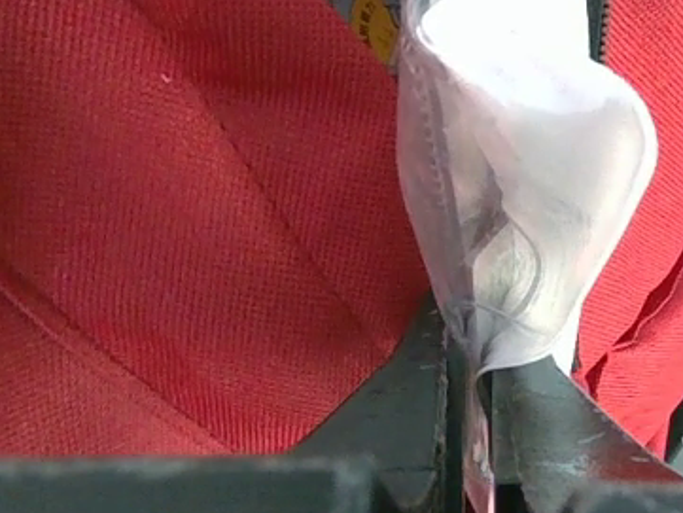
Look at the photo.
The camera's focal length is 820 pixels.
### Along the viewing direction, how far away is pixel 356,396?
9.8 cm

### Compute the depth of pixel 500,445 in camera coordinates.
8.2 cm

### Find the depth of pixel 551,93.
8.4 cm

